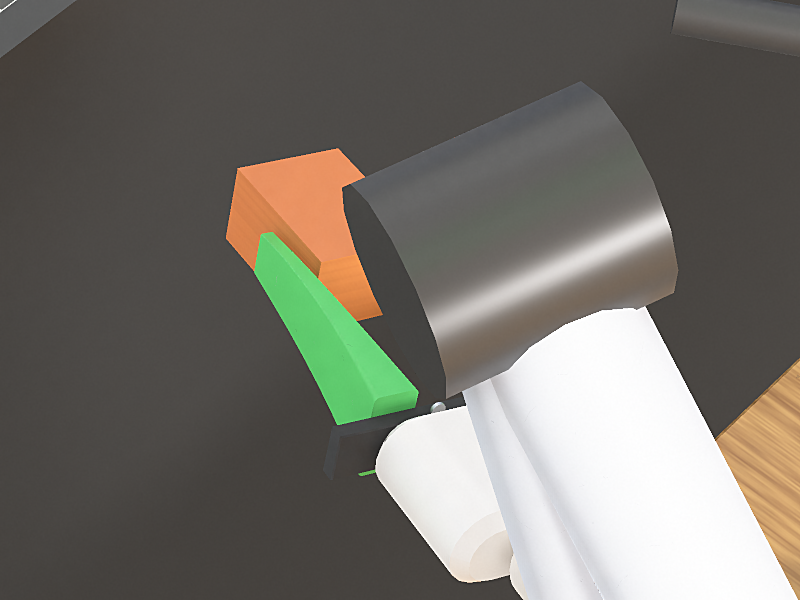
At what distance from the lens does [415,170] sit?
1.955 ft

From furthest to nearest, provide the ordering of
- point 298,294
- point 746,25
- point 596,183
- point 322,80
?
point 322,80 → point 746,25 → point 298,294 → point 596,183

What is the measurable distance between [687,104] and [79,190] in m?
0.487

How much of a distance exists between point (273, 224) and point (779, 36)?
318 millimetres

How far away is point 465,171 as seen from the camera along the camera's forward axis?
59.1cm

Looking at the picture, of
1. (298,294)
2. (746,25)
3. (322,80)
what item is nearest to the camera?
(298,294)

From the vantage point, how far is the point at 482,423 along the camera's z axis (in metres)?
0.628

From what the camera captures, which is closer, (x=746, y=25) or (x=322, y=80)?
(x=746, y=25)

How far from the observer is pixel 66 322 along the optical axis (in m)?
1.157

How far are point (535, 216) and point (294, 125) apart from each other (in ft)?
2.053

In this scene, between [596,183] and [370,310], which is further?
[370,310]

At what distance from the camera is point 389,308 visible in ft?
2.043

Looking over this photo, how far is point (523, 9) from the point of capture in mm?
1294

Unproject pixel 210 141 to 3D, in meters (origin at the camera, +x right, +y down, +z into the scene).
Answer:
(-0.087, -0.073, 1.161)

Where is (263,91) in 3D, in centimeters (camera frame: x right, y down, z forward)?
(-6.4, -9.7, 117.0)

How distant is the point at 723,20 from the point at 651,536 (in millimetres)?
504

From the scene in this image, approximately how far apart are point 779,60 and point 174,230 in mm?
504

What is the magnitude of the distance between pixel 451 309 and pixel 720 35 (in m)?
0.532

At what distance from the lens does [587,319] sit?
1.969 ft

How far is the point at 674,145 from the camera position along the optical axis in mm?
1496

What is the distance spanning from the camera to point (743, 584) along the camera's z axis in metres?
0.627

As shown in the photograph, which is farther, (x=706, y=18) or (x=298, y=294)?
(x=706, y=18)

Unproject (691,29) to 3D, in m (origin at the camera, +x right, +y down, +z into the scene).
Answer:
(0.126, -0.117, 1.087)
